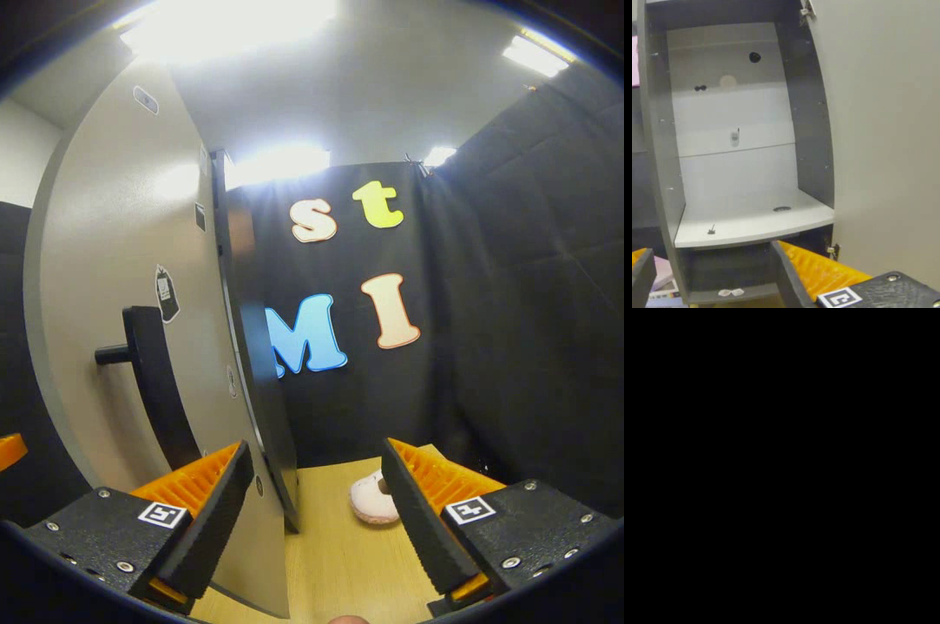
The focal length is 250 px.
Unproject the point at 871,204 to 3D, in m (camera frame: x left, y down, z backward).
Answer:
(-0.170, 0.111, -0.434)

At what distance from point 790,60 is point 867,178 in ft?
1.532

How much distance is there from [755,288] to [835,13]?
765 mm

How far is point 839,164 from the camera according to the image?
21.03 inches

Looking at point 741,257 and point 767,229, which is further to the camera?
point 741,257

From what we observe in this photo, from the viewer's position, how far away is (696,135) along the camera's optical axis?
71.2 centimetres

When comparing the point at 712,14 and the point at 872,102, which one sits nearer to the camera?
the point at 872,102

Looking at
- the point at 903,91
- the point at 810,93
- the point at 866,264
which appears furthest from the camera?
the point at 810,93

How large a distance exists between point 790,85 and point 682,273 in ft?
2.266

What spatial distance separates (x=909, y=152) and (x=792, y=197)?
1.541 feet

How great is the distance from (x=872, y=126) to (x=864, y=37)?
0.171 metres

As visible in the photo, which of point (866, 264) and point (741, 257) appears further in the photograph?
point (741, 257)

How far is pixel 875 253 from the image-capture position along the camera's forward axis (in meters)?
0.415

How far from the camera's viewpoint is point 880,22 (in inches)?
12.17

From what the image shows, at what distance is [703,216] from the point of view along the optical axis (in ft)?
2.032

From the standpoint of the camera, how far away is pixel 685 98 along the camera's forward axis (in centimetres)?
68.7

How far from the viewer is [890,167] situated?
0.379m

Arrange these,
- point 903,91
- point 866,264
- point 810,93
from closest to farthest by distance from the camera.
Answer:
point 903,91
point 866,264
point 810,93

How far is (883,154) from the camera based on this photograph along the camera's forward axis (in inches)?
15.53

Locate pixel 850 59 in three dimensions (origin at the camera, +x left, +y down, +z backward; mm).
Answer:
(-135, -192, -414)

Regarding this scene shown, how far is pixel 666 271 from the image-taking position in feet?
2.226

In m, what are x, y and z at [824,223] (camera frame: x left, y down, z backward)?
(-0.102, 0.188, -0.557)

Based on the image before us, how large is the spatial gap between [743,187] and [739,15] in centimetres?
62.9
